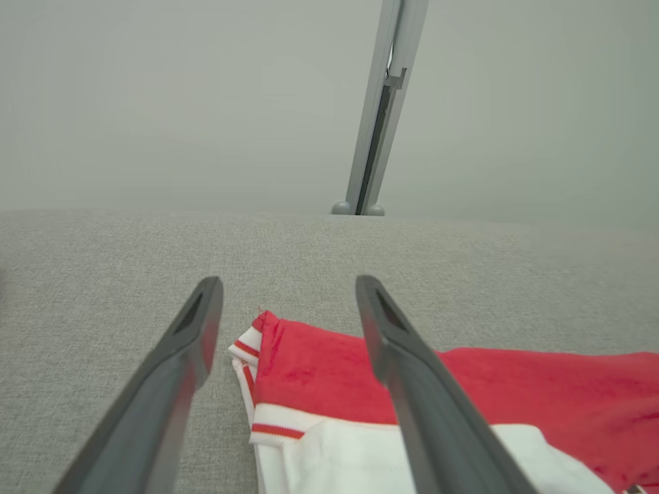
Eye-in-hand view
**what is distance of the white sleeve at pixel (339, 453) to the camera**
Roughly 0.136m.

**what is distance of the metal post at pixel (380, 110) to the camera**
Roughly 0.670m.

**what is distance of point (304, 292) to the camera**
Roughly 0.259m.

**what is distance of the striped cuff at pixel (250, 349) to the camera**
Roughly 0.182m.

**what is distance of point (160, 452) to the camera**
Roughly 0.056m.

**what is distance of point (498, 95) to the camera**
Roughly 0.667m.

